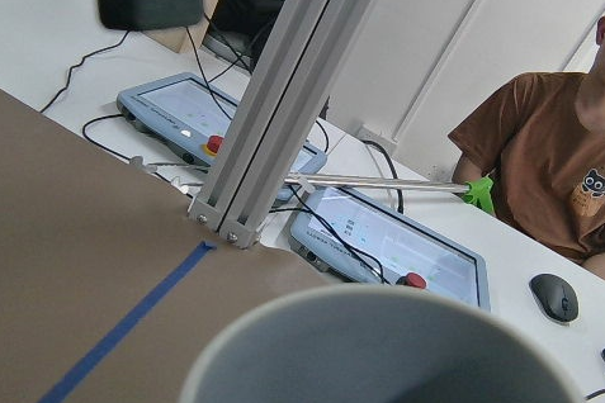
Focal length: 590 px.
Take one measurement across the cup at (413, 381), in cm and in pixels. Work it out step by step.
Real size ≈ 8.6 cm
Endpoints: (185, 381), (570, 381)
Apparent size = 570 − 185 = 385 px
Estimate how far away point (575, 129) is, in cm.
143.6
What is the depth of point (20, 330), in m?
0.372
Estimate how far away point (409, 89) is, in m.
2.414
